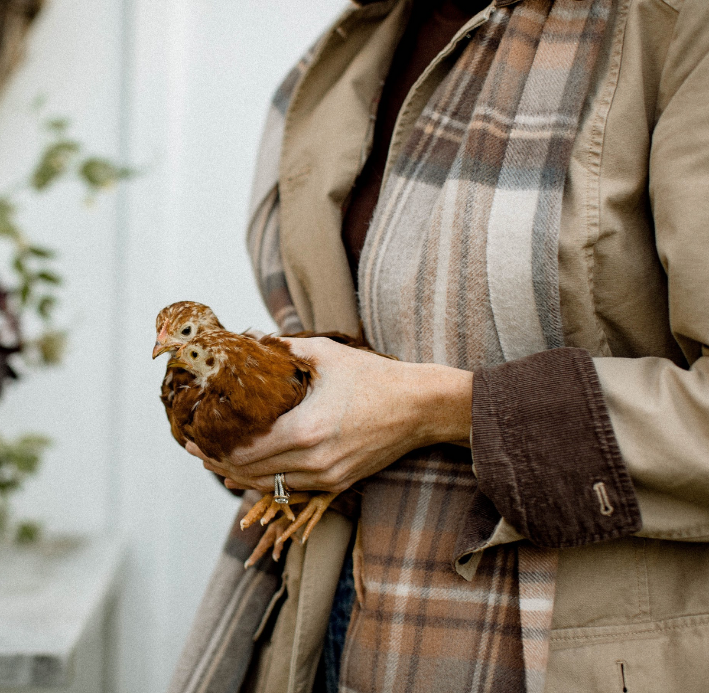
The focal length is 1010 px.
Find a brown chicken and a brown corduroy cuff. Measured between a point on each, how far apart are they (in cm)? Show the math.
Brown chicken: at (246, 395), depth ~ 63.0 cm
Brown corduroy cuff: at (550, 451), depth ~ 62.4 cm
Difference across the image ~ 19.1 cm
Depth difference = 63.0 - 62.4 = 0.6 cm
Distance = sqrt(difference across the image**2 + depth difference**2) = sqrt(19.1**2 + 0.6**2) = 19.1 cm
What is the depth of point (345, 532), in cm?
74.4
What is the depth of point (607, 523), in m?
0.62
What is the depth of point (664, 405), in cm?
61.4
